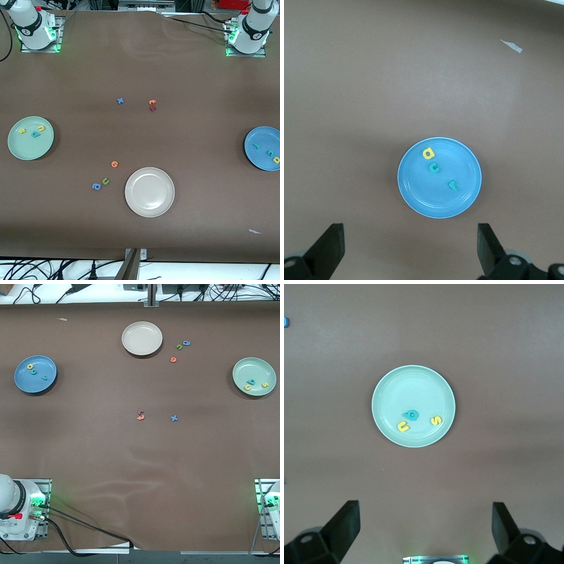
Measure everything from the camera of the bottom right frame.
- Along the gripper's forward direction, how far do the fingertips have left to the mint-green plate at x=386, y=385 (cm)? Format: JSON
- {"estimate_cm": 38.8}
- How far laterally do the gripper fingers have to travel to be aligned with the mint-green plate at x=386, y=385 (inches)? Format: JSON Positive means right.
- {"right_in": -4.7}
